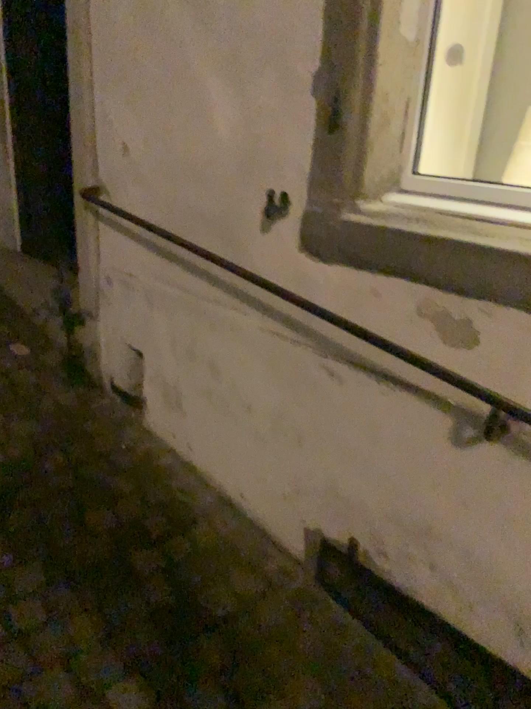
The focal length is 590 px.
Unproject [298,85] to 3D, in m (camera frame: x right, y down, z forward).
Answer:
(0.08, -0.62, 1.40)

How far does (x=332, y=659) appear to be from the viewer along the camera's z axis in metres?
1.46

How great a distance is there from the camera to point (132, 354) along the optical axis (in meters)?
2.15

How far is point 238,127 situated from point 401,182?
46 centimetres

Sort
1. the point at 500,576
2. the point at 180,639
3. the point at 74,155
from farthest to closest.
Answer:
the point at 74,155, the point at 180,639, the point at 500,576

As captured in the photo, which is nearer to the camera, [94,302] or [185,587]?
[185,587]

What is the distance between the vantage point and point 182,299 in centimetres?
188

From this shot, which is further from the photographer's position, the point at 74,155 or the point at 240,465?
the point at 74,155

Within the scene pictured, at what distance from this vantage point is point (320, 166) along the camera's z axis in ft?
4.65

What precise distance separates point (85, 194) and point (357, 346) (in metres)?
1.28

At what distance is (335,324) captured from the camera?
4.73 feet

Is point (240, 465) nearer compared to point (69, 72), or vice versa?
point (240, 465)

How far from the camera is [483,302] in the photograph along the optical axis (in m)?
1.16

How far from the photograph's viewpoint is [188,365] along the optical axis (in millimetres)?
1915

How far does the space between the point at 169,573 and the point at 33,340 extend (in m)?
1.22

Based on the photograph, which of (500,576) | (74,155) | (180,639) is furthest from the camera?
(74,155)

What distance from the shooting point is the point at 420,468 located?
1.33 metres

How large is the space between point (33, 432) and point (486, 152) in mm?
1823

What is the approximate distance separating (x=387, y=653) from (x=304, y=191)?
1163 mm

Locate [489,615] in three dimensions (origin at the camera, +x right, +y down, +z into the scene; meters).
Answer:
(0.48, 0.57, 1.27)

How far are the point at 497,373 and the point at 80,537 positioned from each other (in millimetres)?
1198

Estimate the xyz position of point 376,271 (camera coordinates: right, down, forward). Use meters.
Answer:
(0.25, -0.17, 1.34)

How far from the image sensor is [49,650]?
1352mm
